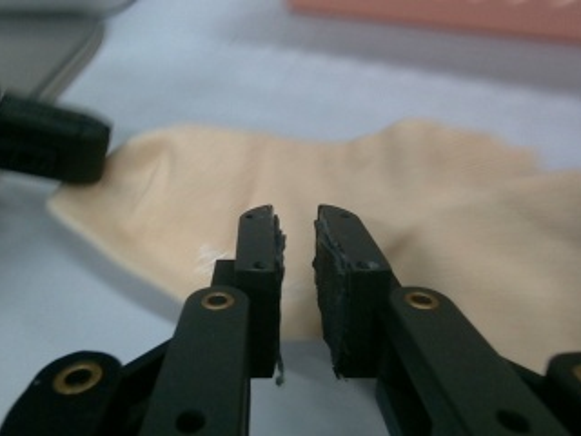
1. is pixel (443, 322) behind pixel (171, 200) depth-wise
Options: Yes | No
No
2. Which is farther out, pixel (247, 222) or pixel (333, 146)?
Options: pixel (333, 146) | pixel (247, 222)
pixel (333, 146)
3. What's the length of the vector from pixel (247, 222) to pixel (175, 229)?
Options: 58 mm | 82 mm | 41 mm
58 mm
4. Tell me how far it is between pixel (394, 142) and pixel (333, 146).
Options: 27 mm | 93 mm | 62 mm | 41 mm
27 mm
5. Estimate the camera's range to pixel (389, 173).
Options: 244 mm | 73 mm | 40 mm | 133 mm
133 mm
6. Tell me the distance from the viewpoint to pixel (394, 142).
Options: 214 mm | 63 mm | 142 mm | 95 mm
142 mm
